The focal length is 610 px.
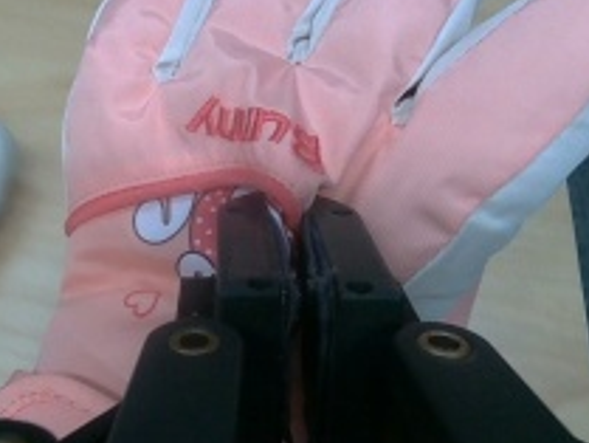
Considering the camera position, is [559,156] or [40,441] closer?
[40,441]

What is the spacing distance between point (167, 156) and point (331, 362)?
0.227ft

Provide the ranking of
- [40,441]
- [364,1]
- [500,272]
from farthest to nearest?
[500,272]
[364,1]
[40,441]

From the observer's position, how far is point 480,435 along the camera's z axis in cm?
5.9

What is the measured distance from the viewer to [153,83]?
0.461 feet

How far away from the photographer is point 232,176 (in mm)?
127

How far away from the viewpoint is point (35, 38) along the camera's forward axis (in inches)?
11.45

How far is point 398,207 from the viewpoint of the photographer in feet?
0.403

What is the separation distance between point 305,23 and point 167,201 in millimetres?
55

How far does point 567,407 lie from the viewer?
23.0 cm

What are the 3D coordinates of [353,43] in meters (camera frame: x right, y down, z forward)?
(0.013, -0.039, 0.137)

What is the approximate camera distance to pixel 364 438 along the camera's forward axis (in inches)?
3.22

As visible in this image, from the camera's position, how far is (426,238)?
121 millimetres

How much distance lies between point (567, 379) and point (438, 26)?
15.8 cm

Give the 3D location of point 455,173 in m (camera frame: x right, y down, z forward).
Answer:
(0.029, -0.009, 0.118)

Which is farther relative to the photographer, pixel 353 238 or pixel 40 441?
pixel 353 238

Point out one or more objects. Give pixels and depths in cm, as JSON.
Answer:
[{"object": "pink glove", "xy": [288, 94], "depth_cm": 13.4}]
